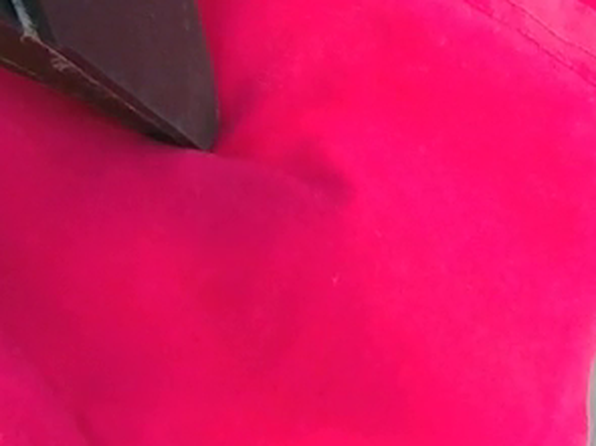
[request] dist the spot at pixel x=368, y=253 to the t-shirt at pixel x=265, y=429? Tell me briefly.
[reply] Looks like 0.035 m.
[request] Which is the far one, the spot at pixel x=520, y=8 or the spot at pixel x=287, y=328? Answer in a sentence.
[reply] I'd go with the spot at pixel x=520, y=8.
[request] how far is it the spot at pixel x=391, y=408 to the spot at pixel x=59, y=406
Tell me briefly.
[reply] Best guess: 0.055 m.
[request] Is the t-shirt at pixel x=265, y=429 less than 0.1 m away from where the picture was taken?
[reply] No.
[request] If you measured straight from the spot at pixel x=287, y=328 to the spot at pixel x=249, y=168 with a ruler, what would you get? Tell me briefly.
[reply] ~0.029 m
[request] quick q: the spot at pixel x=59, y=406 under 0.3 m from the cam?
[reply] Yes.
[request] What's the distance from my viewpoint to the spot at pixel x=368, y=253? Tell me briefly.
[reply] Maybe 0.143 m.
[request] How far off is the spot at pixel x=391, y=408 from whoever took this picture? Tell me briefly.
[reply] About 0.142 m.
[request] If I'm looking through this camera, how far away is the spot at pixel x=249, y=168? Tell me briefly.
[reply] Estimated at 0.143 m.
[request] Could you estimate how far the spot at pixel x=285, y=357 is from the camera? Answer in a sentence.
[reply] I'd say 0.138 m.
